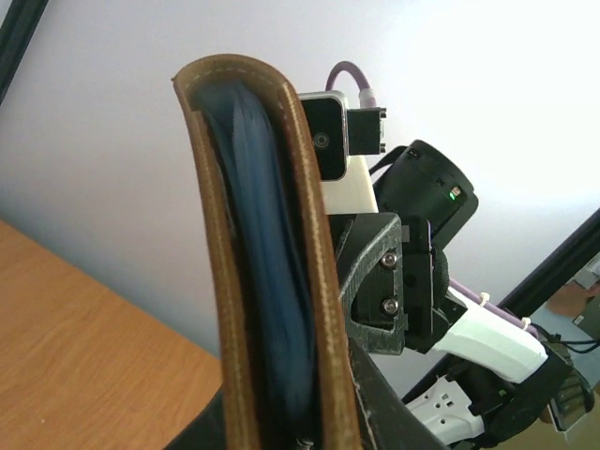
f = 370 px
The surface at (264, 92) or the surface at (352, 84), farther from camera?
The surface at (352, 84)

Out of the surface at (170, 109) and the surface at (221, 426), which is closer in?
The surface at (221, 426)

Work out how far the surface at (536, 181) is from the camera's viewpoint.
Roughly 63.4 cm

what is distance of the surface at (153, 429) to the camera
Roughly 51.9 cm

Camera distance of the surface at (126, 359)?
Roughly 58.9 cm

